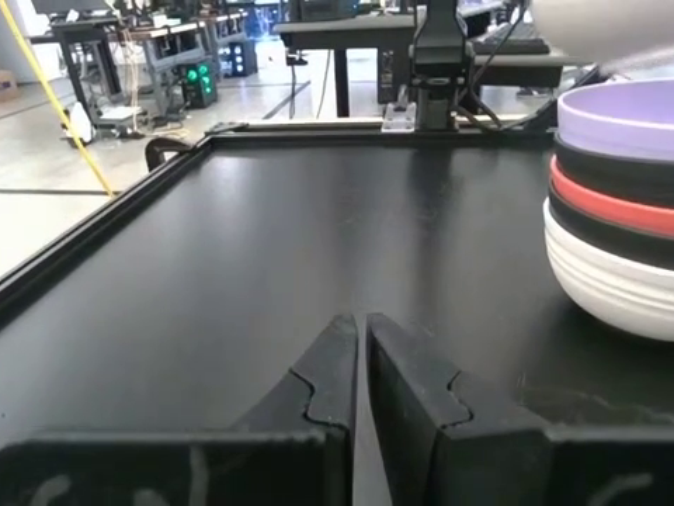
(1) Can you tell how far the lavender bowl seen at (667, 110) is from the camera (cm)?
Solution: 32.7 cm
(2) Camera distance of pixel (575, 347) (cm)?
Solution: 30.8 cm
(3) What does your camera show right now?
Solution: My gripper is over a mostly empty black table with a stack of colorful bowls on the right, in a room with desks and electronics behind it.
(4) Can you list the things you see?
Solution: I see a stack of bowls, a black tabletop, my gripper's dark fingers, a yellow pole or cord, and desks with computer equipment in the background.
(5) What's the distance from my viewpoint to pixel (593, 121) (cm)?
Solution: 24.9 cm
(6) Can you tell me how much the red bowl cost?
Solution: No, I can't tell what it cost just from looking at it.
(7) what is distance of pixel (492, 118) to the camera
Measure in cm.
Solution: 70.6 cm
